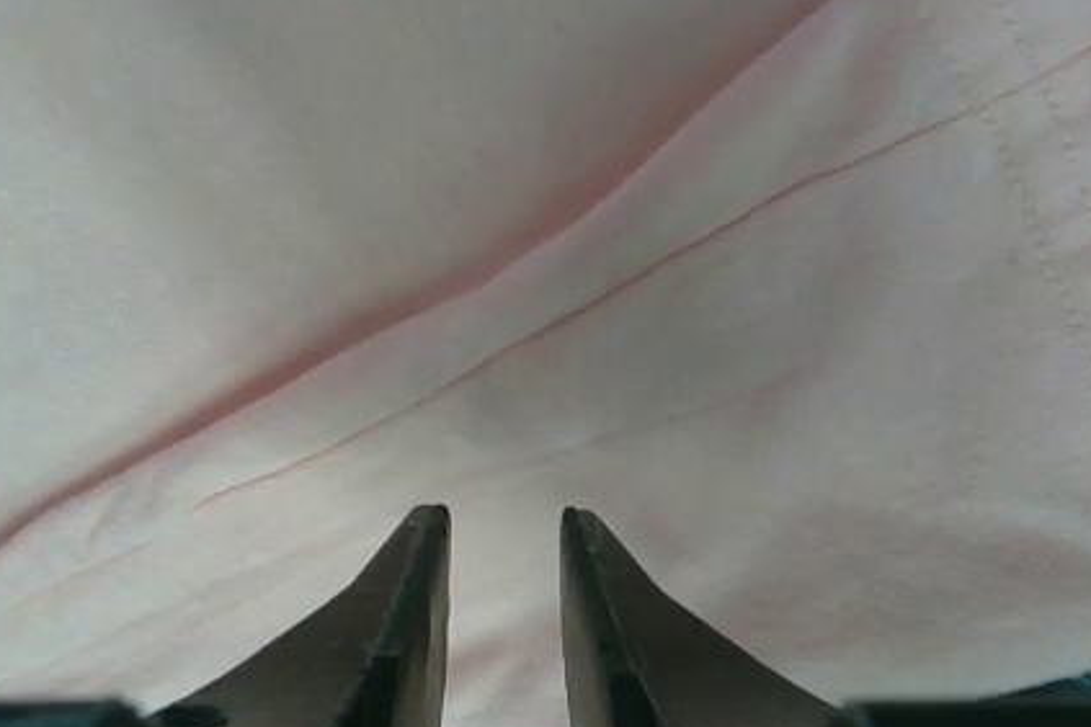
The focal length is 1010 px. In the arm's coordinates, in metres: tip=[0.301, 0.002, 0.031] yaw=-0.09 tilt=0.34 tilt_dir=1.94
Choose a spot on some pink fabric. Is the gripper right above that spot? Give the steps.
Pink fabric: pixel (212, 171)
Where the gripper would land: (523, 446)
Error right in the picture: about -0.045 m
Error up in the picture: about 0.046 m
Picture right, in the arm's axes = (cos(yaw), sin(yaw)) = (cos(-0.09), sin(-0.09)) = (0.996, -0.090)
Picture up, in the arm's axes = (-sin(yaw), cos(yaw)) = (0.090, 0.996)
Move = error right * picture right + error up * picture up = -0.045 * (0.996, -0.090) + 0.046 * (0.090, 0.996) = (-0.041, 0.050) m
New position = tip + move = (0.301, 0.002) + (-0.041, 0.050) = (0.260, 0.052) m
Distance to move = sqrt((-0.041)^2 + 0.050^2) = 0.065 m
Lined up (within 0.02 m)? 0.065 >= 0.02, so no
